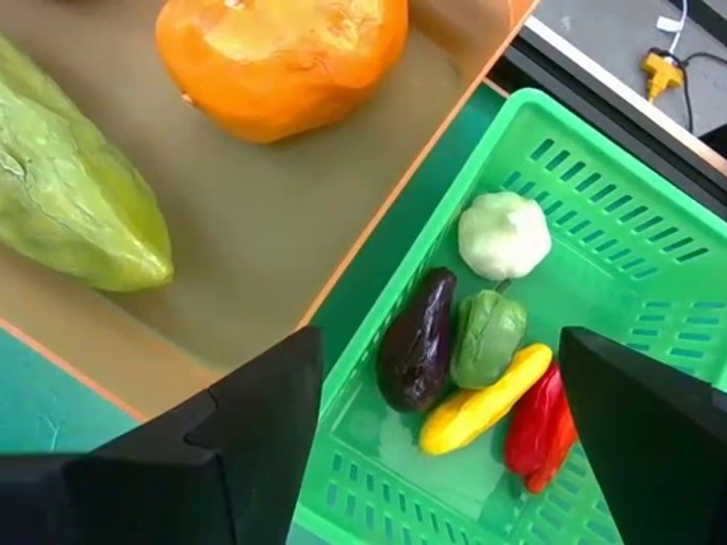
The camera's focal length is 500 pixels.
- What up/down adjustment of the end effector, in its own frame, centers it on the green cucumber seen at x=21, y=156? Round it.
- Up by 4 centimetres
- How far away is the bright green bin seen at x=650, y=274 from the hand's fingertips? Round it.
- 13 centimetres
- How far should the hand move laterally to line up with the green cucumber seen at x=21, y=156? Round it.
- Left by 13 centimetres
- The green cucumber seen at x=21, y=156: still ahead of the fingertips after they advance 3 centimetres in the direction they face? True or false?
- True
